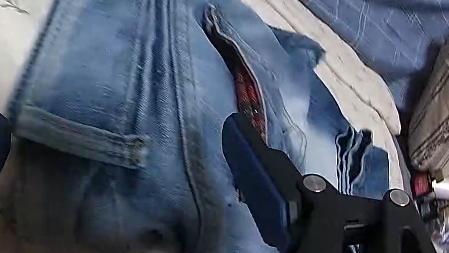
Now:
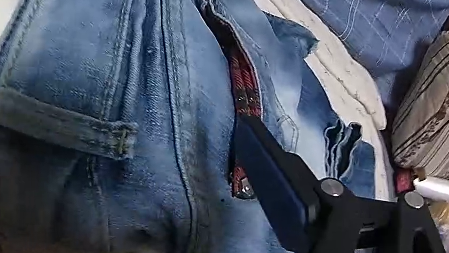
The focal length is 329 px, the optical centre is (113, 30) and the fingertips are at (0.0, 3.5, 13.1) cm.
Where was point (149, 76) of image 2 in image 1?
[159, 94]
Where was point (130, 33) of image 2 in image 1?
[140, 55]
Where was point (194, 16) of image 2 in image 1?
[200, 37]
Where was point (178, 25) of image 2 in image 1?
[184, 46]
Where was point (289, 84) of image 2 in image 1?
[298, 95]
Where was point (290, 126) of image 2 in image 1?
[298, 135]
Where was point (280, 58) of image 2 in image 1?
[287, 71]
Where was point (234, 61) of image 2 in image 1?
[238, 77]
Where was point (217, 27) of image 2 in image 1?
[221, 45]
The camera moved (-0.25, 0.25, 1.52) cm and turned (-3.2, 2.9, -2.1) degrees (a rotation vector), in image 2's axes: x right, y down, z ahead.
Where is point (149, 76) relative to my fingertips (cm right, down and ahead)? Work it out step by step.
Same point in image 1: (159, 94)
Lens distortion: small
Corrected for the turn = (159, 94) rotated by (3.2, -2.9, 2.1) degrees = (140, 76)
Shift in x = 140 − 149 = -9 px, too small to triangulate
Estimated depth ≈ 13.0 cm
Right of the camera = (x − centre x) × depth / focal length = (149 − 113) × 13.0 / 329 = 1.4 cm
Down from the camera = (y − centre y) × depth / focal length = (76 − 30) × 13.0 / 329 = 1.8 cm
Offset = (right, down, depth) − fingertips = (1.4, 1.8, 13.0) − (0.0, 3.5, 13.1) = (1.4, -1.7, -0.1) cm
Between the fingers? maybe
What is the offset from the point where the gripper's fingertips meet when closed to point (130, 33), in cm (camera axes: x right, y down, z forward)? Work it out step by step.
Same point in image 1: (140, 55)
Lens distortion: small
Corrected for the turn = (140, 55) rotated by (3.2, -2.9, 2.1) degrees = (123, 37)
Shift in x = 123 − 130 = -7 px, too small to triangulate
Estimated depth ≈ 13.6 cm
Right of the camera = (x − centre x) × depth / focal length = (130 − 113) × 13.6 / 329 = 0.7 cm
Down from the camera = (y − centre y) × depth / focal length = (33 − 30) × 13.6 / 329 = 0.1 cm
Offset = (right, down, depth) − fingertips = (0.7, 0.1, 13.6) − (0.0, 3.5, 13.1) = (0.7, -3.4, 0.5) cm
Between the fingers? no
